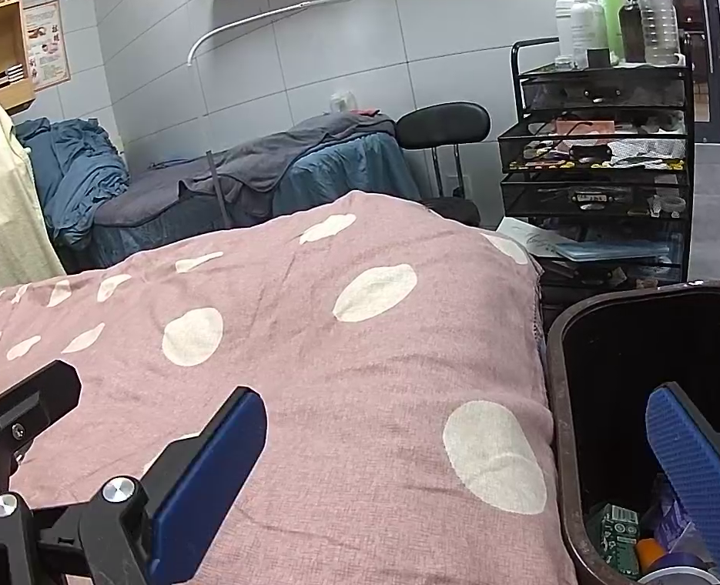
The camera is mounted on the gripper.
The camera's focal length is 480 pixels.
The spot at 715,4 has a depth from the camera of 2.62 m.
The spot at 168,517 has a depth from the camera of 0.07 m.
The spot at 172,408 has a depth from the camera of 0.37 m.
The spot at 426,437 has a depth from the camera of 0.23 m.
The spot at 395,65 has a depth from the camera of 1.49 m.
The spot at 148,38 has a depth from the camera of 2.26 m.
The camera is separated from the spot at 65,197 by 1.89 m.
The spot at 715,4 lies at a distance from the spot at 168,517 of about 4.65 m.
